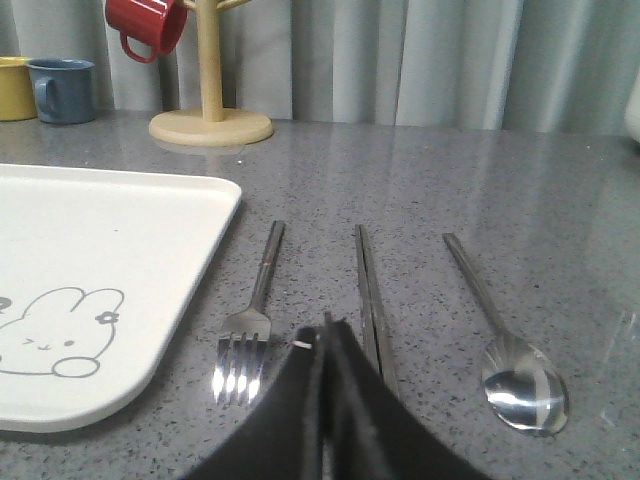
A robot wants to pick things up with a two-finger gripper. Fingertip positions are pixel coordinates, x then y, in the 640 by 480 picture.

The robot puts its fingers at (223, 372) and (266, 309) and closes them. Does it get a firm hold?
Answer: No

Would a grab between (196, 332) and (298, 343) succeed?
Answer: Yes

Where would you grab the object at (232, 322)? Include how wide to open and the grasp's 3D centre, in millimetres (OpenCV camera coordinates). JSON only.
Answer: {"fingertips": [[197, 340], [292, 344]], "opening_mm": 47, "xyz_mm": [-35, 56, 243]}

